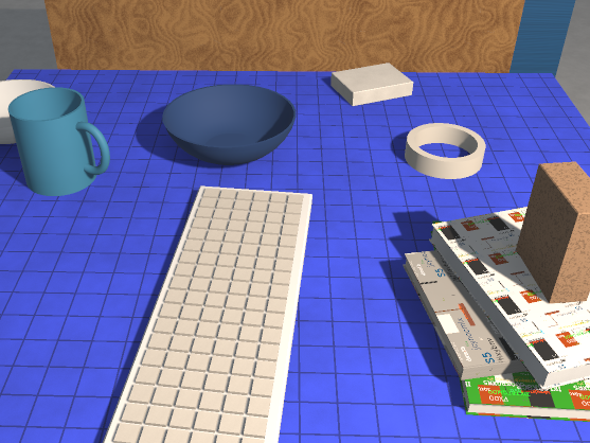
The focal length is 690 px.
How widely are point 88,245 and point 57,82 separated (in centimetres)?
41.7

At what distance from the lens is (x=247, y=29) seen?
49.79 inches

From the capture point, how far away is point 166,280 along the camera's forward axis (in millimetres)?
658

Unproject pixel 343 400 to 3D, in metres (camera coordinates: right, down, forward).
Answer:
(0.039, 0.146, 0.568)

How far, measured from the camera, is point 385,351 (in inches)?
24.09

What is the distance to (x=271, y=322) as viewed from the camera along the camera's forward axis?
2.010ft

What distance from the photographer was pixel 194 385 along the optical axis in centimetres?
55.4

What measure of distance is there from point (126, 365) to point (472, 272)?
0.315m

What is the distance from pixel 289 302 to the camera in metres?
0.638

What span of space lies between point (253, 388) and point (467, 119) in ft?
1.826

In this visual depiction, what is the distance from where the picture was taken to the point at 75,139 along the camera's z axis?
30.15 inches

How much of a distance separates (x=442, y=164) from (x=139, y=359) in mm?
433

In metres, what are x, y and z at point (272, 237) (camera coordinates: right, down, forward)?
(-0.023, 0.017, 0.710)

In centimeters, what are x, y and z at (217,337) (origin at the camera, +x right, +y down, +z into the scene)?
(-6.8, 10.1, 60.1)

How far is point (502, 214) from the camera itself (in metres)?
0.695

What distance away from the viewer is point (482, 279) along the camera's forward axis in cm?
61.7

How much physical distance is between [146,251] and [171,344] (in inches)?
6.06

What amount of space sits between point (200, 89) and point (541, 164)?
1.553 feet
